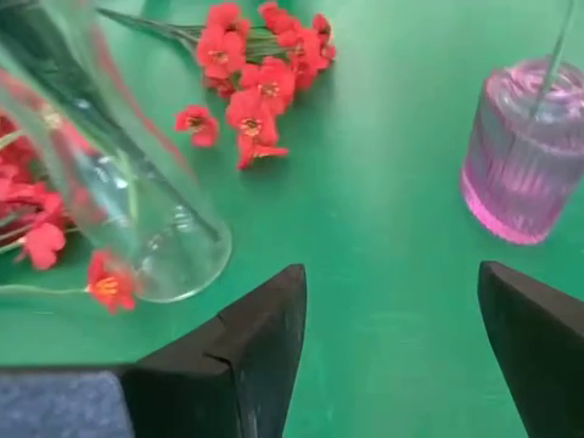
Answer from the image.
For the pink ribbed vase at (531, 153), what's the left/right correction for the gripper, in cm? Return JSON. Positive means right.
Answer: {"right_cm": 7.2}
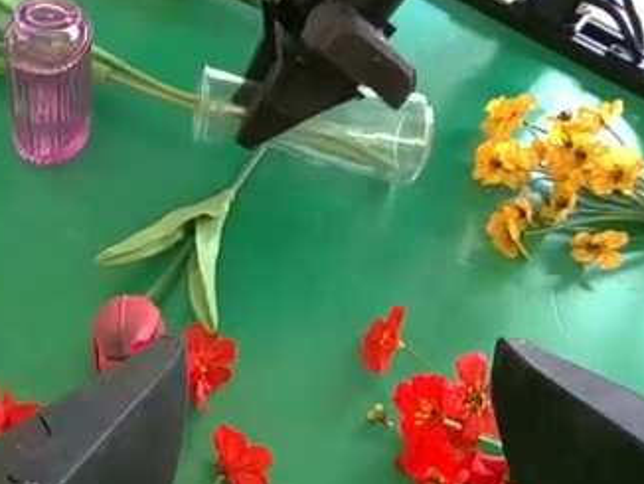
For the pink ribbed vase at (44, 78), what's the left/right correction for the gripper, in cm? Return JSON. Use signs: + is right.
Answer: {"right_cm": -12.8}
